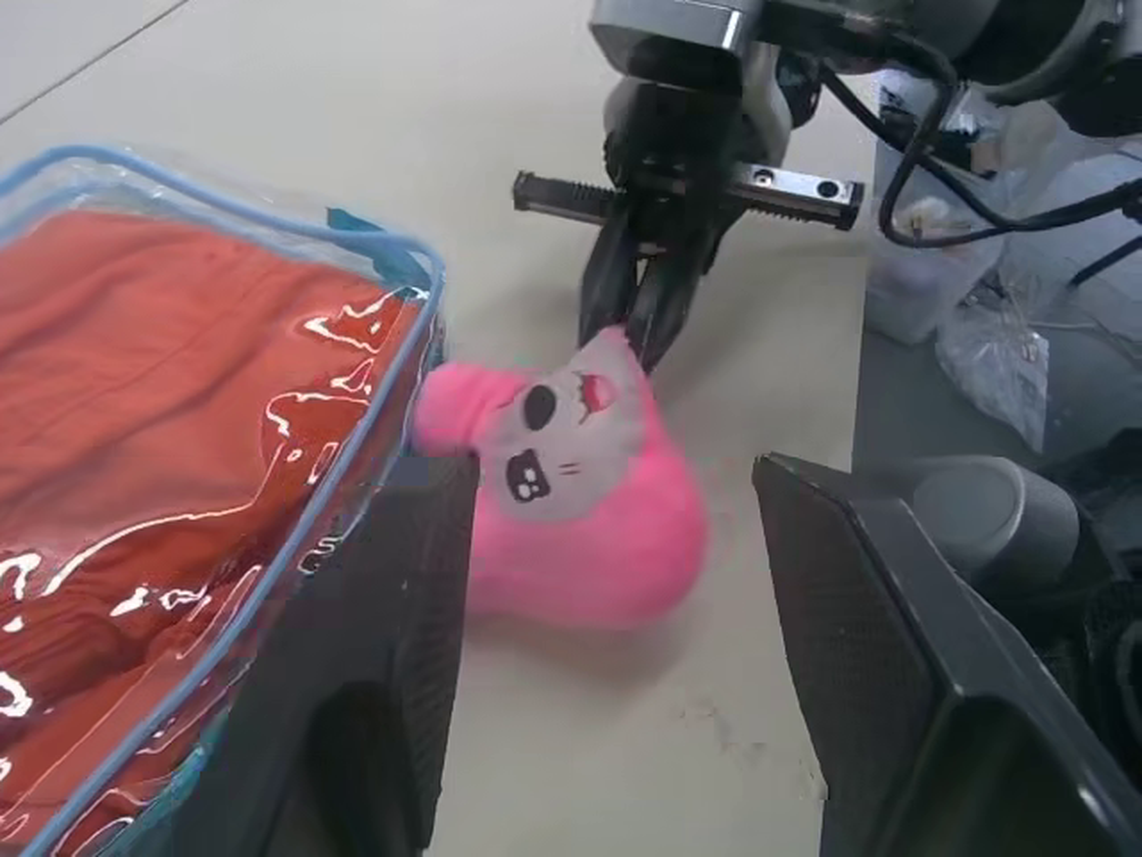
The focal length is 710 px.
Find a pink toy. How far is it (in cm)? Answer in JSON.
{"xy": [589, 536], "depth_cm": 19.7}
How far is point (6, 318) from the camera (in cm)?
23.8
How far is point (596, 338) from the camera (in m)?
0.215
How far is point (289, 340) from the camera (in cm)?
23.7
